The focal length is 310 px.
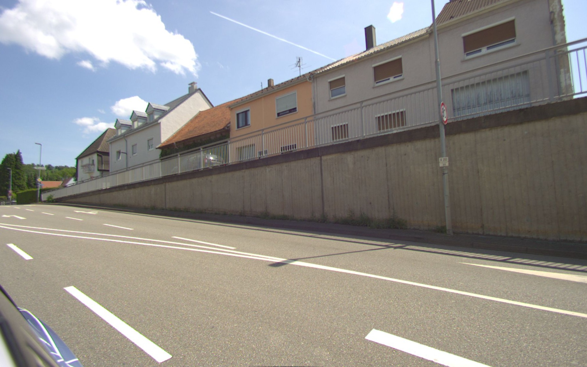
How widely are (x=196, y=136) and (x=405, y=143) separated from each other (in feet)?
75.7

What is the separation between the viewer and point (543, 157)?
7131 mm

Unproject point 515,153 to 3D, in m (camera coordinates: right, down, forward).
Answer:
(5.56, -0.70, 7.48)

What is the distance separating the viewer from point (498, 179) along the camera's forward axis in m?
7.72

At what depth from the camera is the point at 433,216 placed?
28.7 ft

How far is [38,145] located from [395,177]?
51.5 metres

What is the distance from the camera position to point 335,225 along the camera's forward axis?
10.6 meters

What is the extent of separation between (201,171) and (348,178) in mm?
8965

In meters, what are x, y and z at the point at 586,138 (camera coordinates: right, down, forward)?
(6.52, -0.94, 6.67)

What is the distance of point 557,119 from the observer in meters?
6.99

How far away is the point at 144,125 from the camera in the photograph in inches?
1412

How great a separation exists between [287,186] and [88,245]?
273 inches

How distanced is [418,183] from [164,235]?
8.19 meters

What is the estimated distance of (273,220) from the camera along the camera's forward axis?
12.7 meters

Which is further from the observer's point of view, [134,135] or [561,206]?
[134,135]

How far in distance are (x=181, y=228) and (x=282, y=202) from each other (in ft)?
13.4

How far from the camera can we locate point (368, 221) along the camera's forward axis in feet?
32.7

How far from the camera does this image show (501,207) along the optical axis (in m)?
7.67

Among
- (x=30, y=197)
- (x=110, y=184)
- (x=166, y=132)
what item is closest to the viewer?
(x=110, y=184)

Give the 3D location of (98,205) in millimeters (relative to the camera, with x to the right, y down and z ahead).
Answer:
(-16896, 1992, 27088)

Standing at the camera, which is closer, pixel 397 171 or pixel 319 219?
pixel 397 171

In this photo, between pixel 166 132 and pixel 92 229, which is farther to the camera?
pixel 166 132

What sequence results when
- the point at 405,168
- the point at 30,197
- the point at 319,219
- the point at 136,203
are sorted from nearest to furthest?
the point at 405,168
the point at 319,219
the point at 136,203
the point at 30,197
